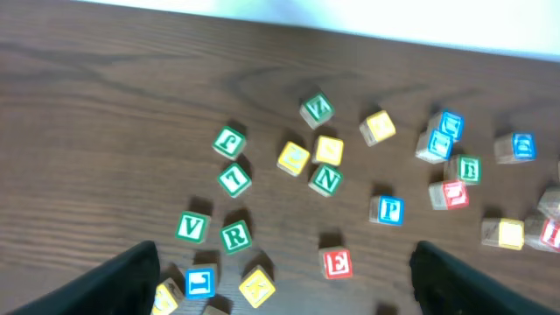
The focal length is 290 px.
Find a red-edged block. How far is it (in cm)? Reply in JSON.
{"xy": [335, 256], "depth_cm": 32.7}
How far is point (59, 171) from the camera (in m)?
0.351
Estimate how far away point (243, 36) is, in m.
0.404
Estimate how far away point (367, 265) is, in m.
0.358
